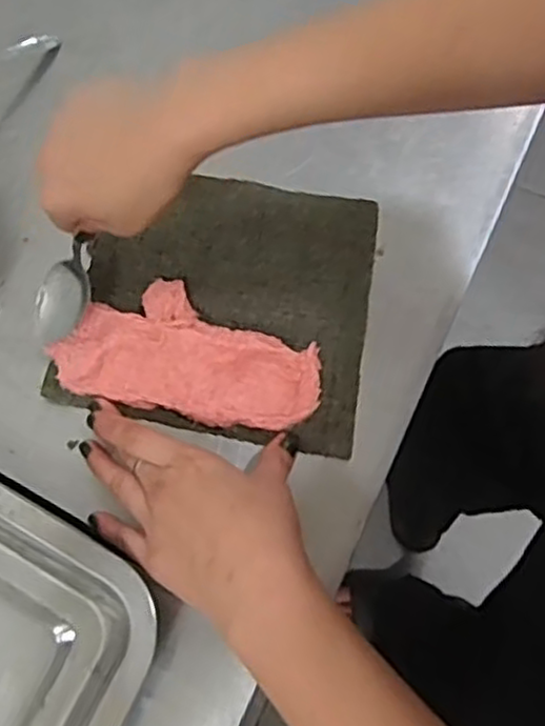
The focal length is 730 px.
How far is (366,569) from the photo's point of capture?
1.208 m

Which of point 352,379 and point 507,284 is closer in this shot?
point 352,379

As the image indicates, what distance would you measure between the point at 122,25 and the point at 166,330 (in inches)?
11.03

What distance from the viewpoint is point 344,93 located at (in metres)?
0.317

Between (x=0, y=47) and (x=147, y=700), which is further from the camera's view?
(x=0, y=47)

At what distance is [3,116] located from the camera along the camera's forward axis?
53.0 cm

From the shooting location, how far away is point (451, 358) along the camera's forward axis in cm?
84.0

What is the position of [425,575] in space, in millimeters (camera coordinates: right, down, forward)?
(231, 319, 1212)

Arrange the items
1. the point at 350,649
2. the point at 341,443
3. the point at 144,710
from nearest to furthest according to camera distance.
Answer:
the point at 350,649 → the point at 144,710 → the point at 341,443

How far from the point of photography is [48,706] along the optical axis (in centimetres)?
41.8

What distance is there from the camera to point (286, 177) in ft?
1.704

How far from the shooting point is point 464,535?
1.229 meters

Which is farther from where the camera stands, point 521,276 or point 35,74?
point 521,276

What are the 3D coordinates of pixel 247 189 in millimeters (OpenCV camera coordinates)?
(-17, -125, 513)

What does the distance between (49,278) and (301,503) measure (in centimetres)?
20.4

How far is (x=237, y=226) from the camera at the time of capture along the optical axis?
1.655 feet

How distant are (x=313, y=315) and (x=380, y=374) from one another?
5.6 centimetres

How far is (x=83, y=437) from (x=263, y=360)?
0.399 ft

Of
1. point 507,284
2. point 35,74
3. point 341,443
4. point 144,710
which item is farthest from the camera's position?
point 507,284

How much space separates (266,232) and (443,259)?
4.76 inches

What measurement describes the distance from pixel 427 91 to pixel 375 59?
0.094ft

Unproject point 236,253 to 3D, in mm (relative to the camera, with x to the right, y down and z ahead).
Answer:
(-25, -76, 497)

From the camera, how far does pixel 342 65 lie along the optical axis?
309mm
